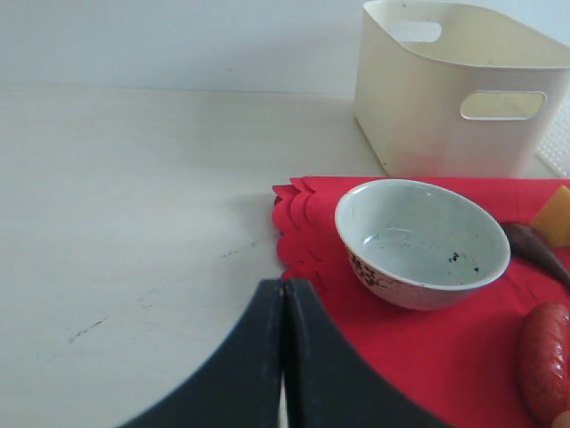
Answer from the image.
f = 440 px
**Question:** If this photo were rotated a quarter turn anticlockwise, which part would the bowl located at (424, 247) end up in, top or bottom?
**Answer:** Top

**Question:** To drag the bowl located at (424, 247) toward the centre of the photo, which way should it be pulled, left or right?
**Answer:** Left

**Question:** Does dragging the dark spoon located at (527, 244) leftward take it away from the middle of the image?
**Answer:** No

